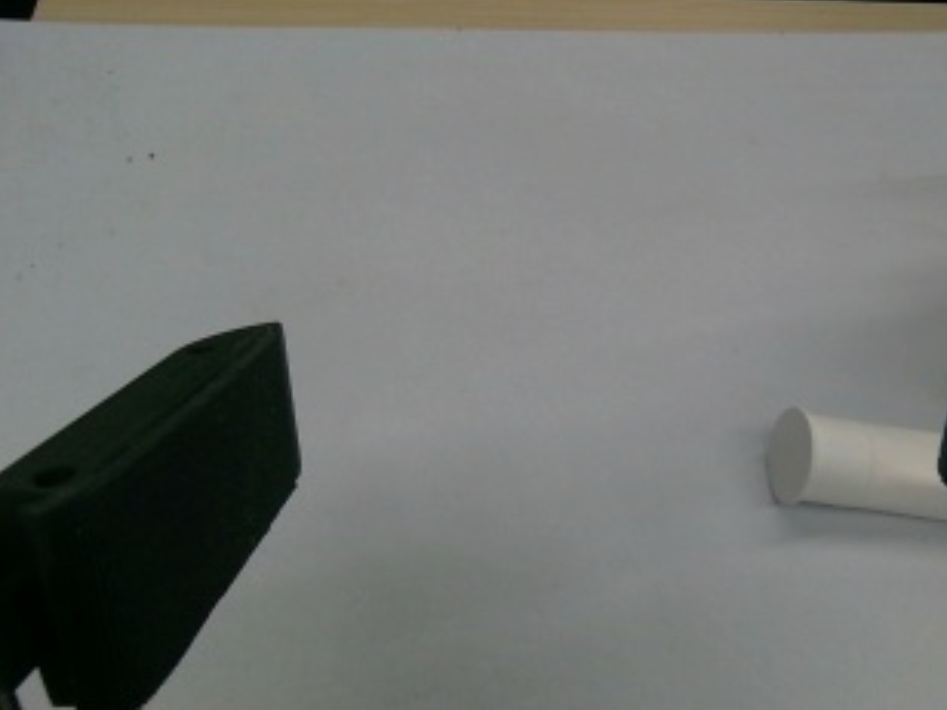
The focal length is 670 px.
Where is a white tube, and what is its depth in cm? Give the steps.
Position in the image: (843, 462)
Edges: (874, 509), (883, 430)
Span in the image = √((883 − 874)² + (509 − 430)²) = 80 px
Real span ≈ 2.3 cm
Distance from the camera = focal length × real span / span in the image = 670 × 2.3 / 80 = 19.3 cm
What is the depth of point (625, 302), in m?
0.241
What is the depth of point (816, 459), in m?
0.181
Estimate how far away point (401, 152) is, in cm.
27.8
